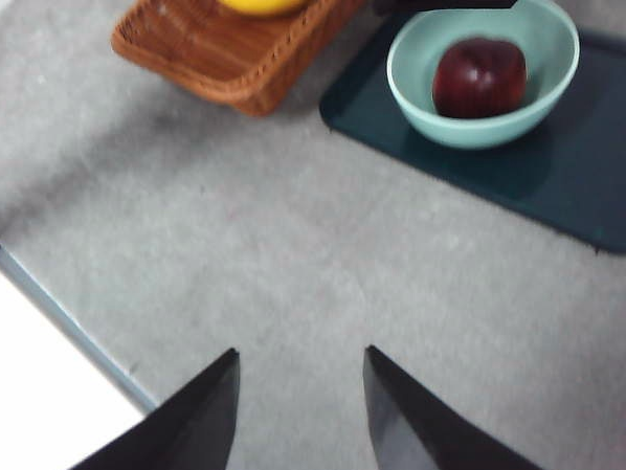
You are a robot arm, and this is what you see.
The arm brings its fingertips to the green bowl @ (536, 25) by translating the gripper 16 cm to the right, 10 cm up and 26 cm forward.
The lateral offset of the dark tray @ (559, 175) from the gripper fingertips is 18 cm to the right.
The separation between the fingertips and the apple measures 27 cm.
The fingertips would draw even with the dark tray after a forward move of 21 cm.
